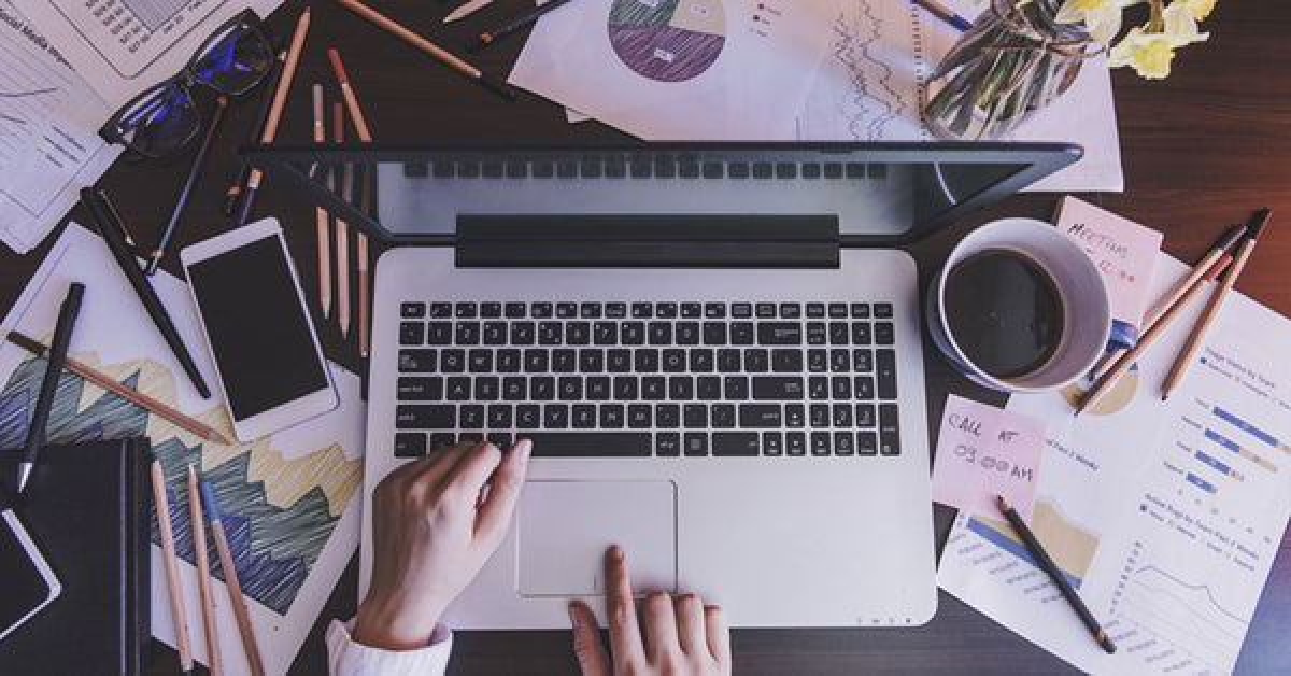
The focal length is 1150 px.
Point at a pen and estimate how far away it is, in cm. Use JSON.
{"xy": [50, 384], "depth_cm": 75.8}
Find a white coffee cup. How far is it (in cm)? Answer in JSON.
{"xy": [1068, 287], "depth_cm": 75.3}
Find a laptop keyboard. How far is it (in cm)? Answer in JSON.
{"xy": [648, 379], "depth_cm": 76.7}
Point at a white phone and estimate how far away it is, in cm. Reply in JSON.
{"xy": [259, 330], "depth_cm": 77.3}
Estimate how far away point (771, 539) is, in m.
0.750
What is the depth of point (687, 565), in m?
0.752
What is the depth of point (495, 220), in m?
0.771
